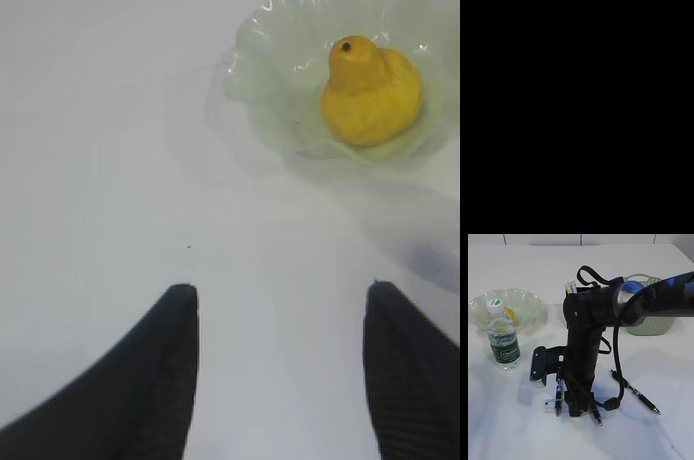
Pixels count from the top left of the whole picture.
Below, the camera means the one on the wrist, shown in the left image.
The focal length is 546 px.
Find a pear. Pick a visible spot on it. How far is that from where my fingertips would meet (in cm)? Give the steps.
Where the fingertips would meet: pixel (281, 322), depth ≈ 12.0 cm
Pear: pixel (371, 92), depth ≈ 38.1 cm
Ahead = object depth - fingertip depth = 38.1 - 12.0 = 26.1 cm
Right of the fingertips ≈ 6.8 cm
Down from the fingertips ≈ -9.1 cm
Total distance = √(ahead² + right² + down²) = √(26.1² + 6.8² + (-9.1)²) = 28.5 cm
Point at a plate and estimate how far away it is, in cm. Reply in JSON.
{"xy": [270, 24], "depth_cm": 46.4}
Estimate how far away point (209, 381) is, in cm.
34.0
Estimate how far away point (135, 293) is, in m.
0.39
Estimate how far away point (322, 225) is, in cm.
39.2
